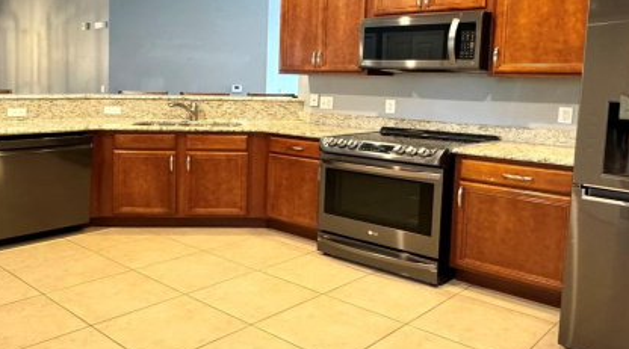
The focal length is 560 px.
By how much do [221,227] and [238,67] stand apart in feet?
11.4

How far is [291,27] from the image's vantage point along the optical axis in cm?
432

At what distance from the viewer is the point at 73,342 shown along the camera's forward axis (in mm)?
2614

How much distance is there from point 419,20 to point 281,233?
1892 millimetres

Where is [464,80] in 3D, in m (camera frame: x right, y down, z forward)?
(1.01, -0.64, 3.72)

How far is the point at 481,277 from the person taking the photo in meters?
3.32

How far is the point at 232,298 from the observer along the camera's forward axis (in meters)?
3.12

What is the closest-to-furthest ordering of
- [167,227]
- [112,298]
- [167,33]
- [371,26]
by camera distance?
[112,298], [371,26], [167,227], [167,33]

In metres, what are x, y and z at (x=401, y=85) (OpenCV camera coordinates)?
(0.64, -0.67, 4.06)

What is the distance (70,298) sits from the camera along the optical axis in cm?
307

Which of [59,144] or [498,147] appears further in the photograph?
[59,144]

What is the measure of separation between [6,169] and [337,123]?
93.4 inches

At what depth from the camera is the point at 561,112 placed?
333 cm

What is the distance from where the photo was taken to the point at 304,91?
4.73m

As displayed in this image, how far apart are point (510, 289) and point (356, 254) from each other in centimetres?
94

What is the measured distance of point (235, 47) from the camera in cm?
730

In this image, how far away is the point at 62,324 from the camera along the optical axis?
2.78 metres

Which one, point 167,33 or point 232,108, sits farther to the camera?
point 167,33

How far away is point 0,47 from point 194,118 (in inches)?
288

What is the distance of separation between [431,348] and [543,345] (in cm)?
53

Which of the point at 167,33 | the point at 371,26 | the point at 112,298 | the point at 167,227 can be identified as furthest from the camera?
the point at 167,33

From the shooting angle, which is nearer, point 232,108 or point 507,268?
point 507,268

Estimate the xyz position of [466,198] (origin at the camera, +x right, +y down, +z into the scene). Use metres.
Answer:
(0.86, 0.12, 3.21)
